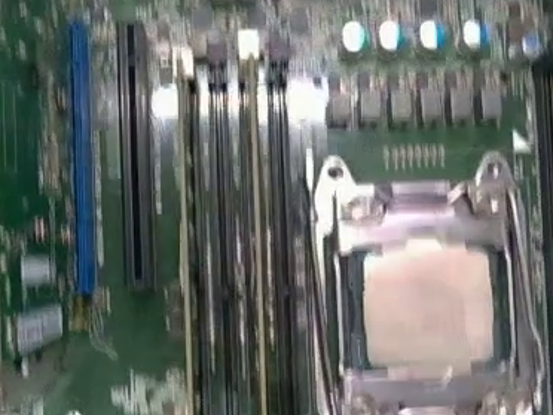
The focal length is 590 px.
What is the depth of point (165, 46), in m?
0.204
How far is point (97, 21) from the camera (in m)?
0.204
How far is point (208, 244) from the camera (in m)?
0.201
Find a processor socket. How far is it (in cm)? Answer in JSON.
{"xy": [425, 341], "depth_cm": 19.6}
